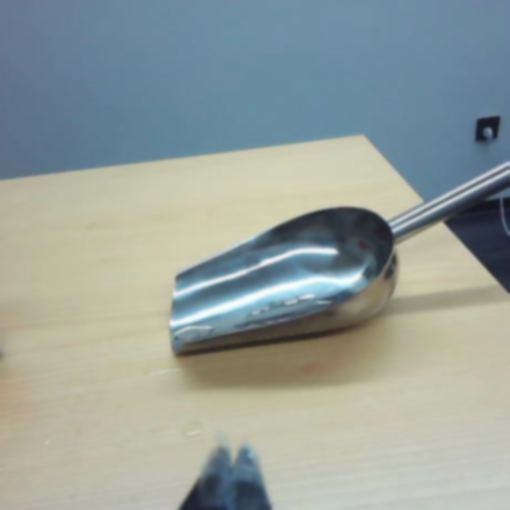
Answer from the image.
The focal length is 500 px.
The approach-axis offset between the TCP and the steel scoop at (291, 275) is 247 millimeters.
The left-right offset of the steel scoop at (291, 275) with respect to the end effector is 12 millimeters to the right.
